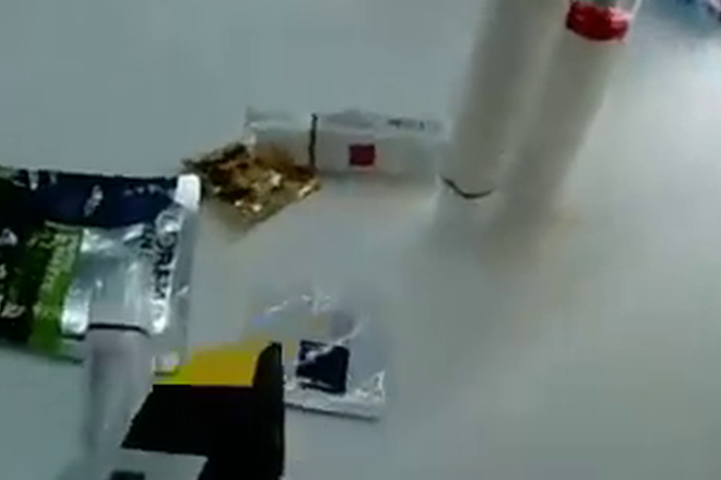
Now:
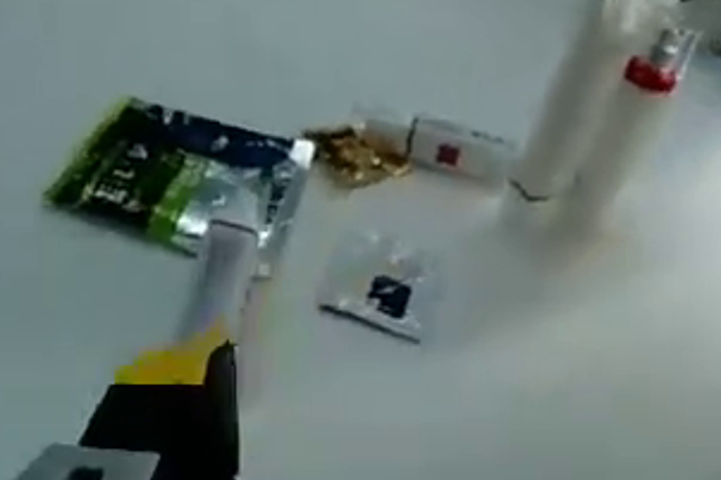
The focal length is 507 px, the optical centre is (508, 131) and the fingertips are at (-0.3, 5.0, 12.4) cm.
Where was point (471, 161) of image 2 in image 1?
[390, 157]
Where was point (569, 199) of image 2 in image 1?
[516, 185]
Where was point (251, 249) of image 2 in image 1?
[141, 349]
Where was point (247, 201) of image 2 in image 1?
[131, 277]
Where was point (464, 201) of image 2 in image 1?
[389, 211]
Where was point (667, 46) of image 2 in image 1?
out of view
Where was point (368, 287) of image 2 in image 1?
[296, 360]
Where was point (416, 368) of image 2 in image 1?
[375, 451]
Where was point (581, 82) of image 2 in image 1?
[514, 40]
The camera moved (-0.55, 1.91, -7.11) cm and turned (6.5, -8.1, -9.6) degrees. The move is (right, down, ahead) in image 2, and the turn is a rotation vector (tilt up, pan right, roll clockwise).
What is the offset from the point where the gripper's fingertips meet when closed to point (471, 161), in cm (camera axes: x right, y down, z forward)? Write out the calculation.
Same point in image 1: (390, 157)
Lens distortion: small
Without the rotation = (390, 157) rotated by (-6.5, 8.1, 9.6) degrees = (455, 200)
Parallax in y = 200 - 161 = 39 px
Pixels from centre = 200 - 131 = 69 px
Depth = (focal length * move down - pixels from centre * move ahead) / parallax = (507 * 1.91 - 69 * (-7.11)) / 39 = (968.37 - (-490.59)) / 39 = 1458.96 / 39 = 37.4 cm
Right of the camera = (x - centre x) * depth / focal length = (471 - 508) * 37.4 / 507 = -2.7 cm
Down from the camera = (y - centre y) * depth / focal length = (161 - 131) * 37.4 / 507 = 2.2 cm
Offset = (right, down, depth) - fingertips = (-2.7, 2.2, 37.4) - (-0.3, 5.0, 12.4) = (-2.4, -2.8, 25.0) cm
If I closed now, would that point be between the fingertips? no
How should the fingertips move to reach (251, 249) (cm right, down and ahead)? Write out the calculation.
Same point in image 1: (141, 349)
Lens distortion: too large to triangulate
Depth by eye: about 22.0 cm
Right of the camera: about -12.5 cm
Down from the camera: about 5.7 cm
Offset = (right, down, depth) - fingertips = (-12.5, 5.7, 22.0) - (-0.3, 5.0, 12.4) = (-12.2, 0.7, 9.6) cm
If I closed now, would that point be between the fingertips? no
